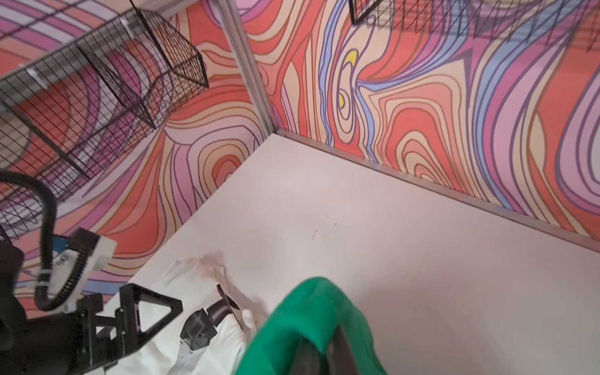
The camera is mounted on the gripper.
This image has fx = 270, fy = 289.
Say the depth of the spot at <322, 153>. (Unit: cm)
72.8 centimetres
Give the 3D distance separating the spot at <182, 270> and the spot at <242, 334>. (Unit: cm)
17.6 centimetres
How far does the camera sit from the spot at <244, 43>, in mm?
697 millimetres
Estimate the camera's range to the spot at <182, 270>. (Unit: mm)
533 millimetres
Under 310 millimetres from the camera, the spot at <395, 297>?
no
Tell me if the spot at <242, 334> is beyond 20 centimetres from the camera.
yes
